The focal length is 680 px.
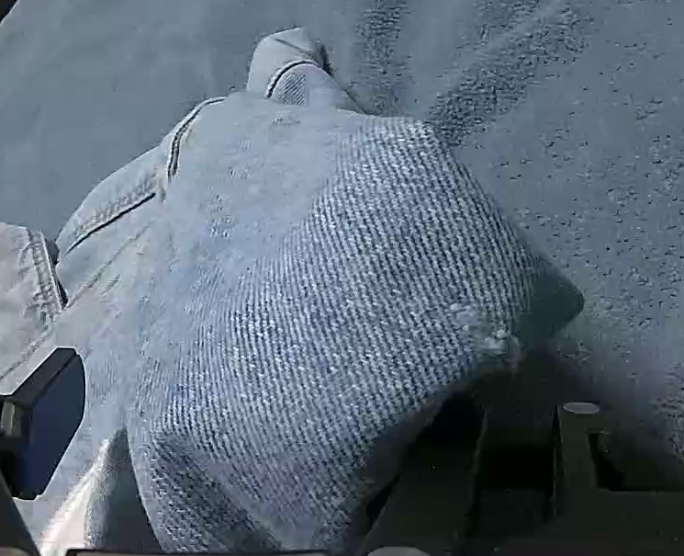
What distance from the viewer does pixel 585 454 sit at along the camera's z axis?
0.281ft

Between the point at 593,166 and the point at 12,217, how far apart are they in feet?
1.282

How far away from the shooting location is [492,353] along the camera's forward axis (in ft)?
0.275

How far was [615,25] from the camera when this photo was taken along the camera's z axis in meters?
0.211

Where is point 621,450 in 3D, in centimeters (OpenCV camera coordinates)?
(3.9, 2.4, 8.7)

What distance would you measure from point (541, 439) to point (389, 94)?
20.8cm

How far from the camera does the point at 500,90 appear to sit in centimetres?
23.6

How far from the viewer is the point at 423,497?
7.7 centimetres

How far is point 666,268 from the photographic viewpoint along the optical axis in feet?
0.561

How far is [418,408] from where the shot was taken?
0.269ft

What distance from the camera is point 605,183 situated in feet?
0.638

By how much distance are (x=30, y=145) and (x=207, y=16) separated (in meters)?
0.186

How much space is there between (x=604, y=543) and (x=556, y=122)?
0.171m

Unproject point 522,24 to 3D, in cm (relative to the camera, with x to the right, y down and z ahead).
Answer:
(7.1, -9.1, 24.2)

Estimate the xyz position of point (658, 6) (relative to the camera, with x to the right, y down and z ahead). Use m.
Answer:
(0.110, -0.084, 0.202)

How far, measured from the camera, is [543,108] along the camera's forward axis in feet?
0.723
